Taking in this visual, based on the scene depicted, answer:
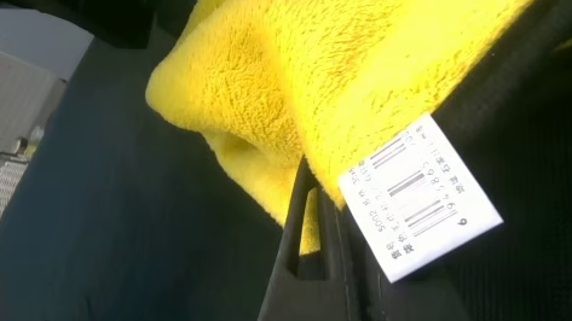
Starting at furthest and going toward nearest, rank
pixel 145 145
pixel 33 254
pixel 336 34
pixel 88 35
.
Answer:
pixel 88 35 → pixel 33 254 → pixel 145 145 → pixel 336 34

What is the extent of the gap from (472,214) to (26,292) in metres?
0.374

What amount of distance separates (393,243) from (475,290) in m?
0.058

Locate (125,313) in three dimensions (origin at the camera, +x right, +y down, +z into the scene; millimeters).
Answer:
(-91, 88, 228)

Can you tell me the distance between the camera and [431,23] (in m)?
0.091

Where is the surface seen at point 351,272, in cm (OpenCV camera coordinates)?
(1.4, 2.3, 8.0)

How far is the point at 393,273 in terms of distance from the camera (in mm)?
71

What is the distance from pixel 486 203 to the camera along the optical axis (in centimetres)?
6.7

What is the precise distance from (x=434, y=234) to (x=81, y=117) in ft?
1.196

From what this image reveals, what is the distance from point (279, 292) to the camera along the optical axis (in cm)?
7.7

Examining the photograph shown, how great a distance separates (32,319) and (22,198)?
146 millimetres

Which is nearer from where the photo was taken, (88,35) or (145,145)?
(145,145)

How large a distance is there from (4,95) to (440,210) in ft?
8.172

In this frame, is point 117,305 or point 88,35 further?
point 88,35

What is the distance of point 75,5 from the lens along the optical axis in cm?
16.7

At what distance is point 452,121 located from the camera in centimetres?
8.1

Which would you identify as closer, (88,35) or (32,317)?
(32,317)

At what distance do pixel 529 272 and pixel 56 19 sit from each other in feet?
1.448

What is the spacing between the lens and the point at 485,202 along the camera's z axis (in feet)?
0.219

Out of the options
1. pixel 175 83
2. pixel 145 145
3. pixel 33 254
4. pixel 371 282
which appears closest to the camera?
pixel 371 282

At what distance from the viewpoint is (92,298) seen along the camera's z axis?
0.258 m

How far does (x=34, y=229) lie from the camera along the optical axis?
361mm

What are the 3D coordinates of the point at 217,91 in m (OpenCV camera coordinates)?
(-0.022, -0.022, 0.130)
